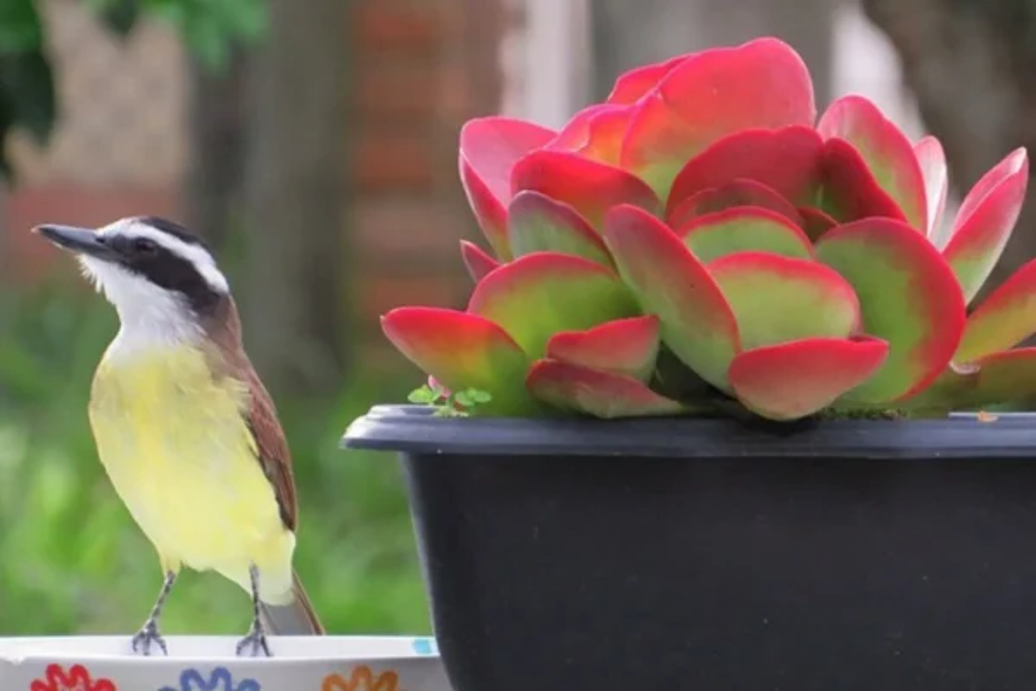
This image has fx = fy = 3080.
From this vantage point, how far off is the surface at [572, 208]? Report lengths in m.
In camera coordinates, the surface at [572, 208] has a depth of 0.972 m.
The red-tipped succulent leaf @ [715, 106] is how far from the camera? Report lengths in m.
Measured from the camera, the red-tipped succulent leaf @ [715, 106] is 0.973 m away.
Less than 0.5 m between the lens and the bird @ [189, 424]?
no
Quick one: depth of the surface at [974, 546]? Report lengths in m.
Measured from the camera, the surface at [974, 546] is 0.948 m away.
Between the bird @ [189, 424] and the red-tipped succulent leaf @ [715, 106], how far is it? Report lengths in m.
The red-tipped succulent leaf @ [715, 106] and the bird @ [189, 424] are 0.314 m apart.
